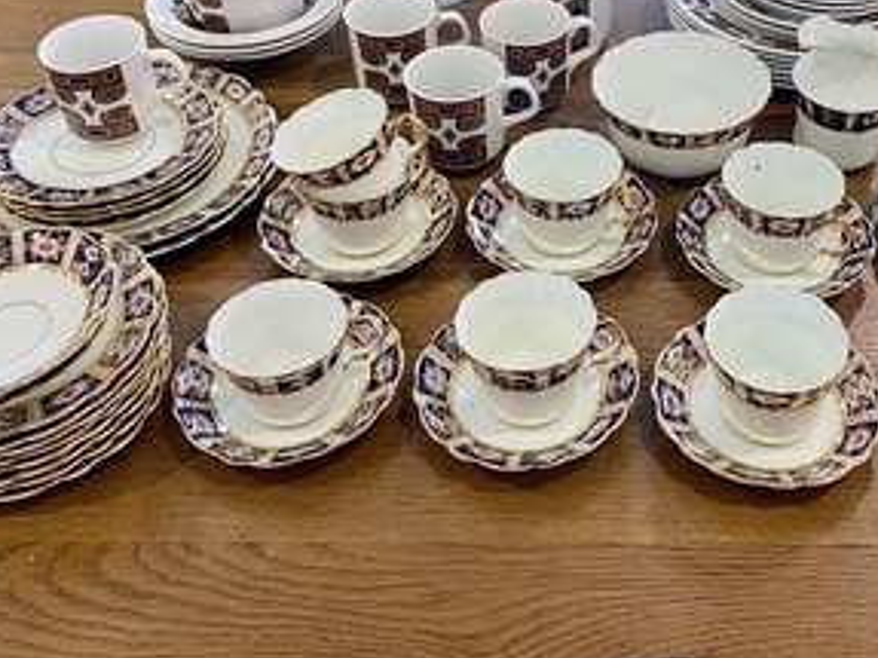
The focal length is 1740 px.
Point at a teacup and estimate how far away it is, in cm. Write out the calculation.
Pixel: (772, 359)
Edge pixels: (772, 286), (775, 442)
Apparent span = √((775 − 772)² + (442 − 286)²) = 156 px
Actual span ≈ 8.9 cm
Distance from the camera = focal length × actual span ÷ apparent span = 1740 × 8.9 ÷ 156 = 99.3 cm
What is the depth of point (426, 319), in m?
1.044
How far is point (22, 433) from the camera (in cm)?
93.2
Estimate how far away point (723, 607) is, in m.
0.901
